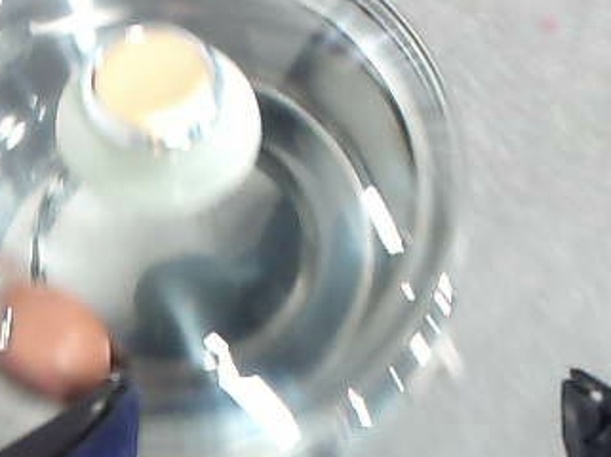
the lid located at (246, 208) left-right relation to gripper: left
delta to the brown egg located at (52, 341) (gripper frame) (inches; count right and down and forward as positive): -5, 4, 8
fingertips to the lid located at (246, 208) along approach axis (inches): 12
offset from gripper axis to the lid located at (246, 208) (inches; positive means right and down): -2, 3
